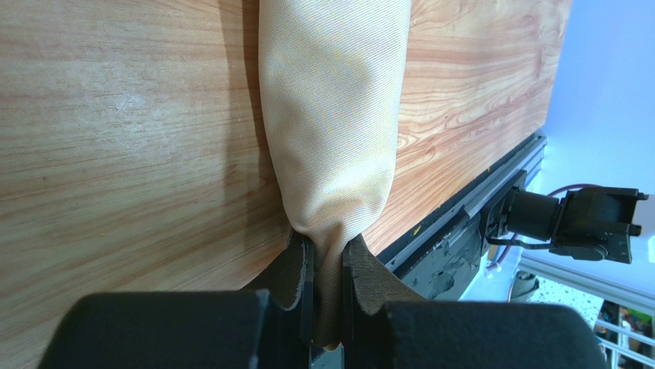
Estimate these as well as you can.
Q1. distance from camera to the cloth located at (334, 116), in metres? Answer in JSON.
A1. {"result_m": 0.116}

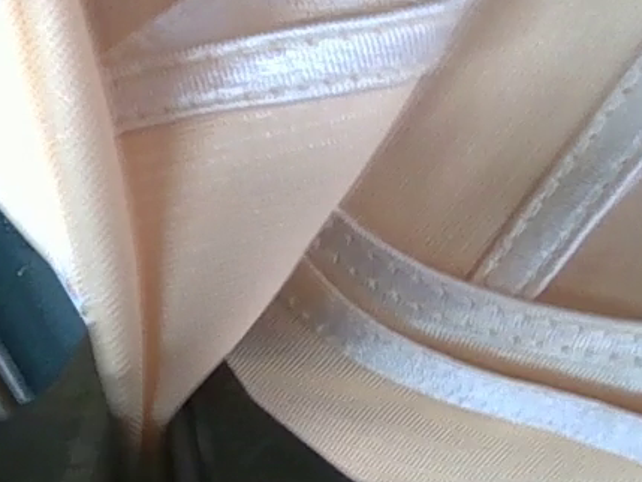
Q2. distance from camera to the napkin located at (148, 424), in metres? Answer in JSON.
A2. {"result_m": 0.108}

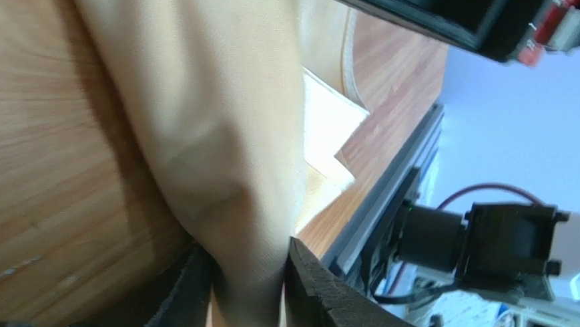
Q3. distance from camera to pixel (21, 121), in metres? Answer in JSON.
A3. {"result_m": 0.082}

